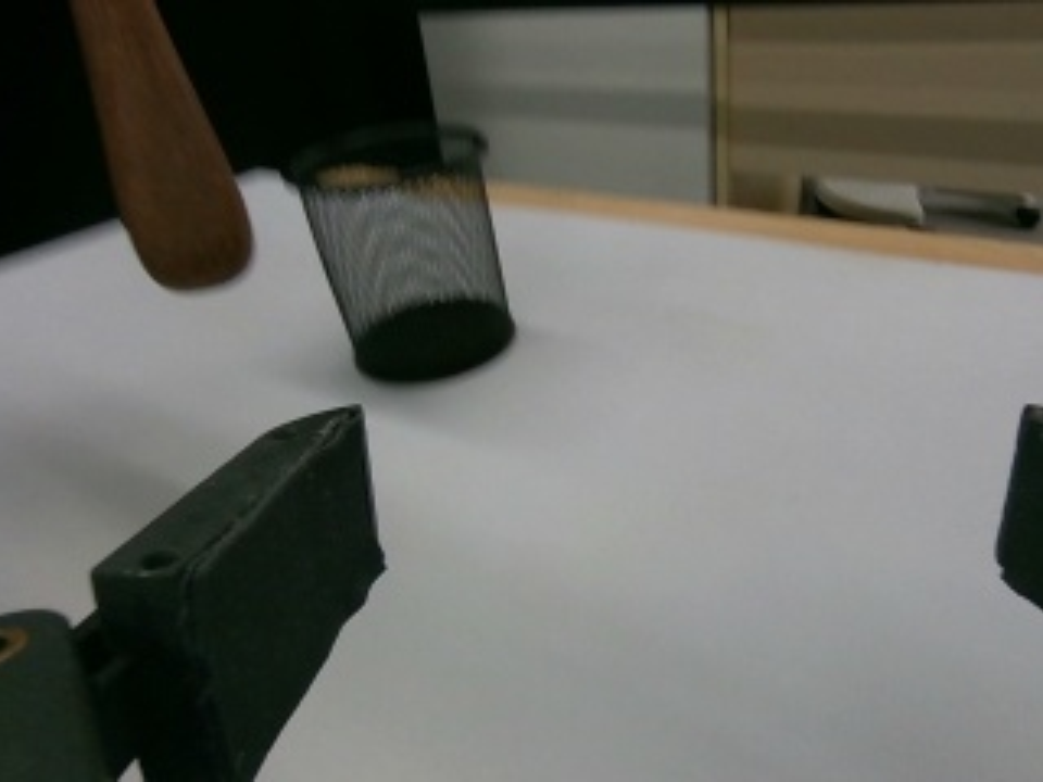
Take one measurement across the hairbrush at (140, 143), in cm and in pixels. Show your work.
Real span: about 2.7 cm
Edge pixels: (104, 158), (207, 117)
Span in the image = sqrt((207 - 104)^2 + (158 - 117)^2) = 111 px
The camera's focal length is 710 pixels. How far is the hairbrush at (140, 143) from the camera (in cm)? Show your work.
Distance from the camera = focal length * real span / span in the image = 710 * 2.7 / 111 = 17.3 cm
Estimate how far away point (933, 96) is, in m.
1.269
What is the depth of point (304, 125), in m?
1.420
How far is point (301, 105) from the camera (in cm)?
140.6
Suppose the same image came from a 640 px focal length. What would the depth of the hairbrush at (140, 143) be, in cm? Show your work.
Distance from the camera = focal length * real span / span in the image = 640 * 2.7 / 111 = 15.6 cm
